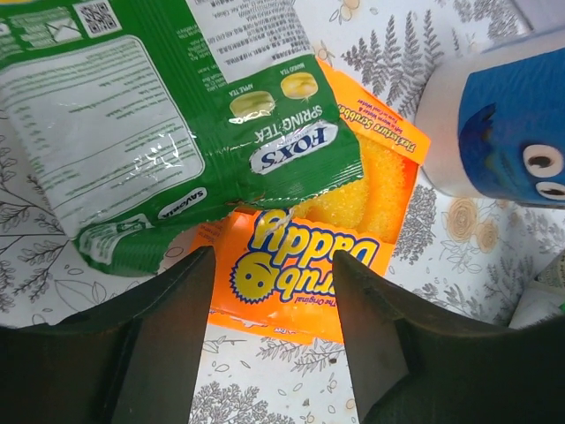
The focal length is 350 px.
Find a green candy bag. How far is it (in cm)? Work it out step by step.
Location: (160, 115)
Edge pixels: (30, 159), (304, 33)
Apparent size = √((304 − 30)² + (159 − 33)²) = 302 px
Physical size ≈ 11.7 cm
Depth = focal length × physical size ÷ apparent size = 350 × 11.7 ÷ 302 = 13.6 cm
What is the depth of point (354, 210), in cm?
19.3
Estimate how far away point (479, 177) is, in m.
0.230
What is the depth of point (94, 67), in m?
0.121
